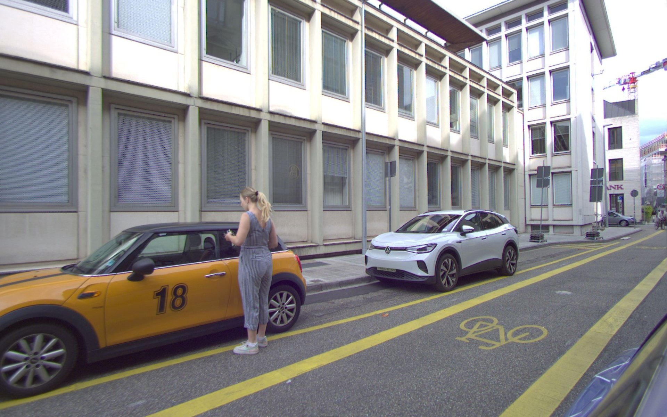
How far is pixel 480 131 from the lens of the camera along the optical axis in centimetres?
1890

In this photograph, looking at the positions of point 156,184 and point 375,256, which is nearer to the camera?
point 375,256

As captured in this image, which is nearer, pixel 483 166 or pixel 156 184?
pixel 156 184

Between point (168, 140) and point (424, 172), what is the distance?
1015cm

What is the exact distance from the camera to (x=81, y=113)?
7095 millimetres

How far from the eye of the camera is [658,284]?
22.5 feet

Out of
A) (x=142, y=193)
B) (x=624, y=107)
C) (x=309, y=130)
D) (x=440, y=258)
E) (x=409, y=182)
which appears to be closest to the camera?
(x=440, y=258)

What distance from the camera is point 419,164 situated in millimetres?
14756

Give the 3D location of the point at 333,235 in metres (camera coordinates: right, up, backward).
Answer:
(0.15, -1.00, -11.47)

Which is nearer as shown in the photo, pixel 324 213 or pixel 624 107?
pixel 324 213

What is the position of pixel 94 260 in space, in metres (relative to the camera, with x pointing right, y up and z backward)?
(-3.01, -0.69, -4.43)

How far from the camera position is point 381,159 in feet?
43.5

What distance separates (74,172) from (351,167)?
310 inches

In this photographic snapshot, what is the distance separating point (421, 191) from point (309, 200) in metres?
5.96

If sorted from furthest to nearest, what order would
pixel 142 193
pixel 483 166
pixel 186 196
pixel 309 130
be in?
pixel 483 166, pixel 309 130, pixel 186 196, pixel 142 193

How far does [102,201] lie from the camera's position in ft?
23.1

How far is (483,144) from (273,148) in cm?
1306

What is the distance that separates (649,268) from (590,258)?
89.4 inches

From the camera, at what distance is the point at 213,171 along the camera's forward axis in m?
9.40

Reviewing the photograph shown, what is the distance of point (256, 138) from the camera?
31.8 feet

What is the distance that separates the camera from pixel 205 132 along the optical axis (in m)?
9.12

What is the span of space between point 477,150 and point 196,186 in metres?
15.1

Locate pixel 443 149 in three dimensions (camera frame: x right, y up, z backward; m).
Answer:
(5.12, 2.36, -15.50)
